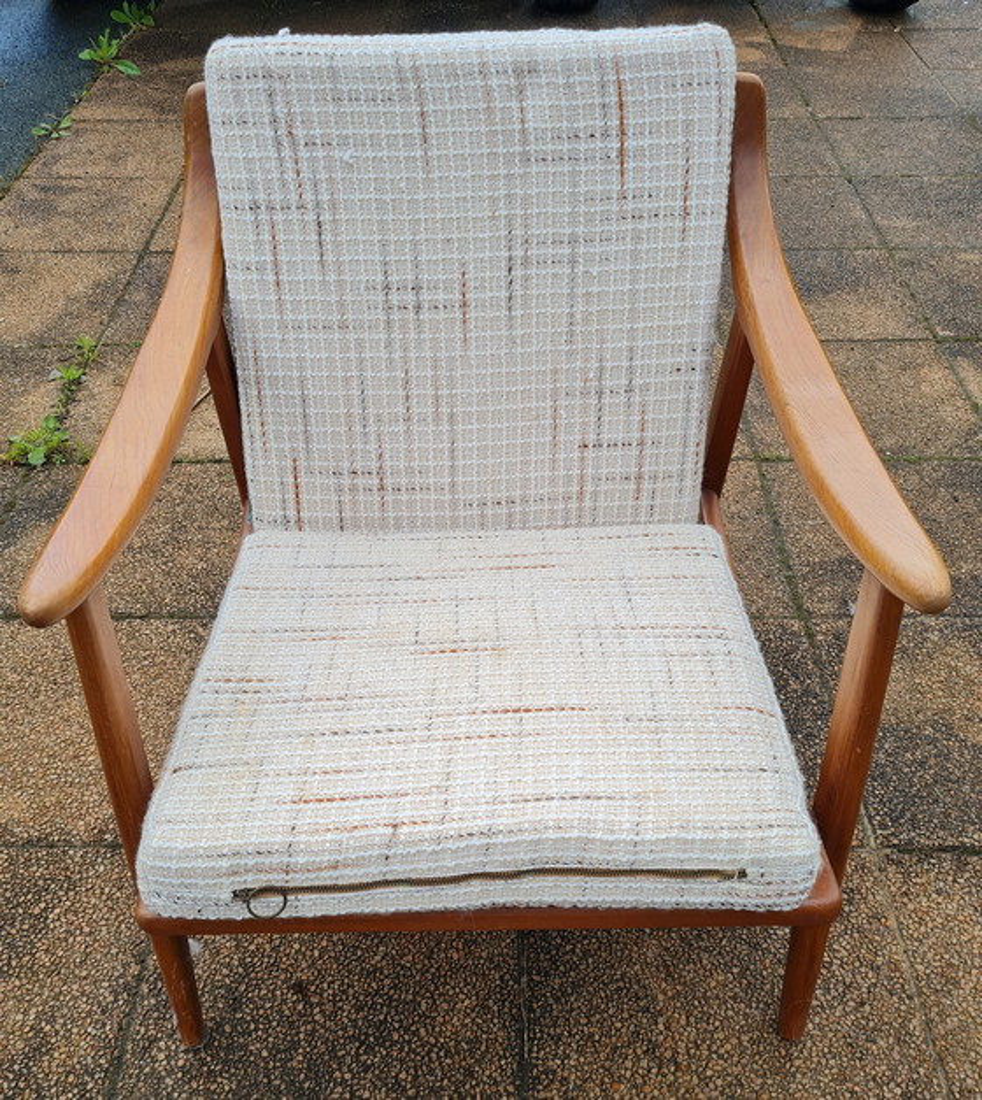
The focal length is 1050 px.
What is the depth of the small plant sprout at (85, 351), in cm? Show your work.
Opposite edges: (86, 336), (86, 371)
Actual size ≈ 9.3 cm
Apparent size = 371 - 336 = 35 px
Depth = focal length * actual size / apparent size = 1050 * 9.3 / 35 = 279.0 cm
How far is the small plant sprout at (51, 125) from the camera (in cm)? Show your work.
Opposite edges: (32, 135), (71, 120)
Actual size ≈ 16.1 cm
Apparent size = sqrt((71 - 32)^2 + (135 - 120)^2) = 42 px
Depth = focal length * actual size / apparent size = 1050 * 16.1 / 42 = 402.5 cm
